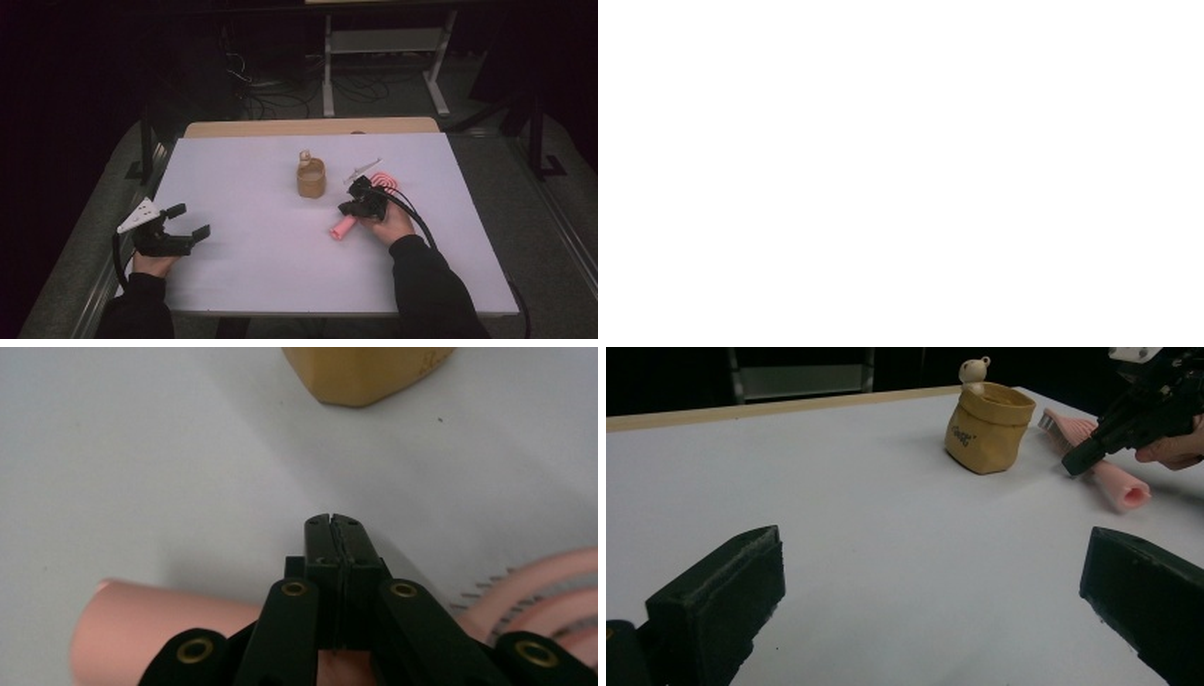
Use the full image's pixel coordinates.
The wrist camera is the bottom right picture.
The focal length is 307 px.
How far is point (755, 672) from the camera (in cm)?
14.9
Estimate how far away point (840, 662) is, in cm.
15.9
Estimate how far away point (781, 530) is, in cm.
22.8
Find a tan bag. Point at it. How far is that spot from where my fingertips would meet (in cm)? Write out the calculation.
Where the fingertips would meet: at (931, 537), depth ≈ 11.4 cm
Tan bag: at (988, 428), depth ≈ 30.4 cm
Forward = object depth − fingertip depth = 30.4 − 11.4 = 19.0 cm
Right of the fingertips ≈ 7.4 cm
Down from the fingertips ≈ -9.5 cm
Straight-line distance = √(forward² + right² + down²) = √(19.0² + 7.4² + (-9.5)²) = 22.5 cm
